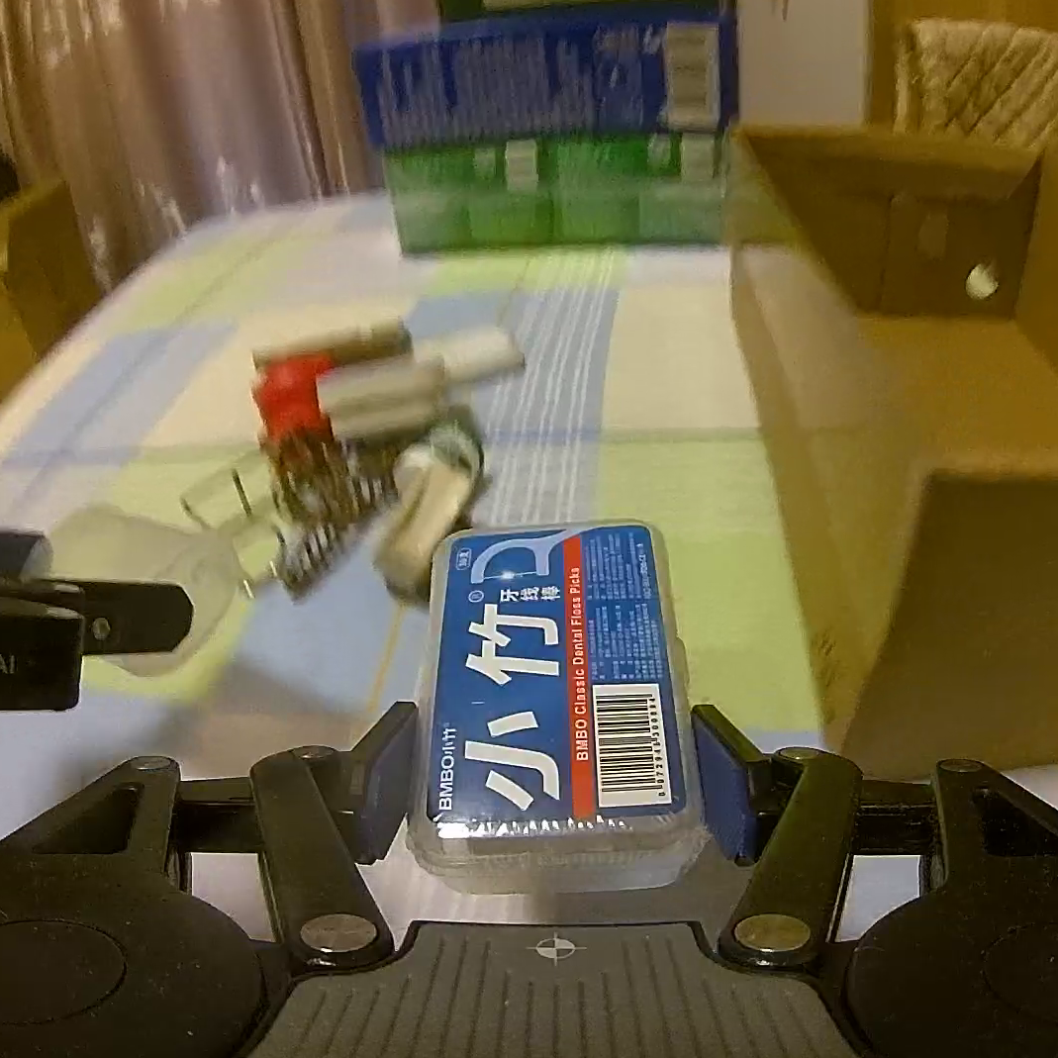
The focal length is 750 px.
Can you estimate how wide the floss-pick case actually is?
Approximately 4.7 centimeters.
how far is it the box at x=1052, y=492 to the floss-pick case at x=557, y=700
Approximately 11.3 centimeters.
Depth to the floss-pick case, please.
Approximately 12.9 centimeters.
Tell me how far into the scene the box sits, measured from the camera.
Approximately 13.3 centimeters.
